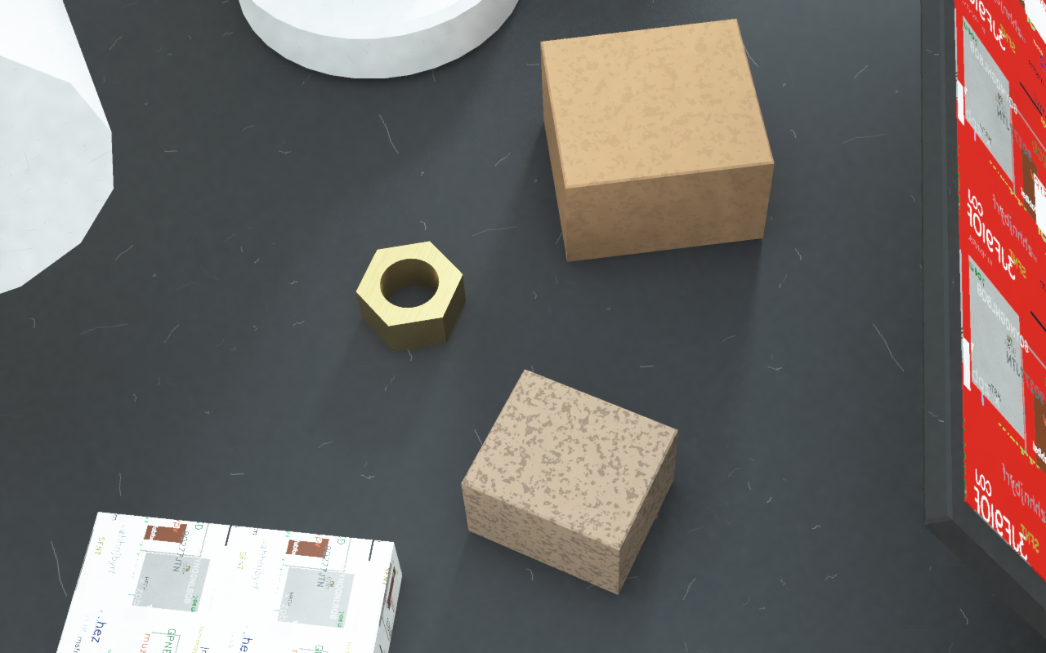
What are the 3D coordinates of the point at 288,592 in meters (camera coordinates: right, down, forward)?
(-0.084, 0.096, 0.574)

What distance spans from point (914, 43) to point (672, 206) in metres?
0.168

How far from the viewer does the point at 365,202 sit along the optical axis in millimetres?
705

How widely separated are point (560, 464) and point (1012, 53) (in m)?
0.216

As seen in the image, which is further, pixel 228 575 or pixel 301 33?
pixel 301 33

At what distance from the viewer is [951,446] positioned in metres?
0.422

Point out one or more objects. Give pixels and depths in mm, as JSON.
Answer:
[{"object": "nut", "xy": [403, 274], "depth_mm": 672}]

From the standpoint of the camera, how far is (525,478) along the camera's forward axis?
583 mm

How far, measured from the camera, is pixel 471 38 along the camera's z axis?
0.739m

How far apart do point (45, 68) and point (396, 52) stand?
31.1 centimetres

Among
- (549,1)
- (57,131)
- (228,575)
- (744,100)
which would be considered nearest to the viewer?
(57,131)

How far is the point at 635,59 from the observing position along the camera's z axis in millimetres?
673

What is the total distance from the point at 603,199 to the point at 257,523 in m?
0.189

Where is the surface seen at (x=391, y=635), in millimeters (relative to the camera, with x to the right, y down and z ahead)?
(-49, 116, 597)

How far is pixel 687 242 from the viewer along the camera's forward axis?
682mm

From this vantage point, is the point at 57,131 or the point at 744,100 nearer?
the point at 57,131

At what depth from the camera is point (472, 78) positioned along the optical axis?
2.432 feet

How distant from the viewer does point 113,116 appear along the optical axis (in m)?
0.738
